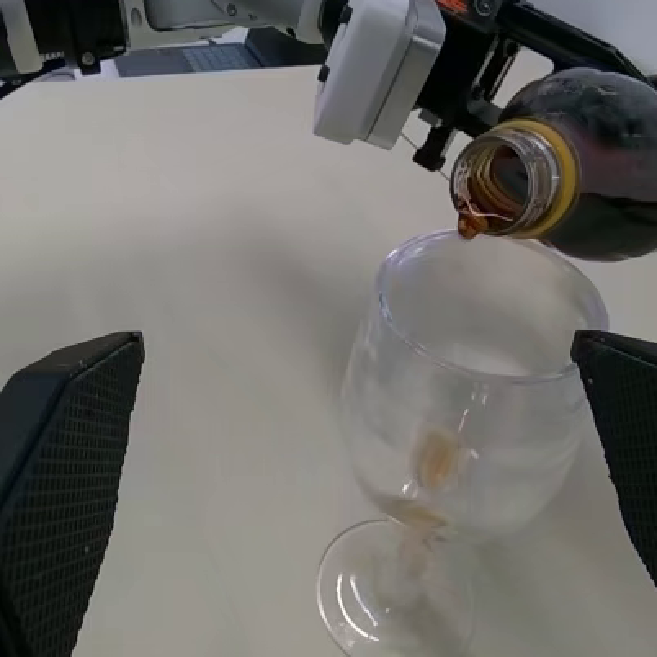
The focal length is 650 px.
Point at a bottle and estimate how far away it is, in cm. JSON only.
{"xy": [592, 167], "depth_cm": 16.7}
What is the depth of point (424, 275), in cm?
17.9
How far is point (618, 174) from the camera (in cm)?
16.9
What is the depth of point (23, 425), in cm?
6.8
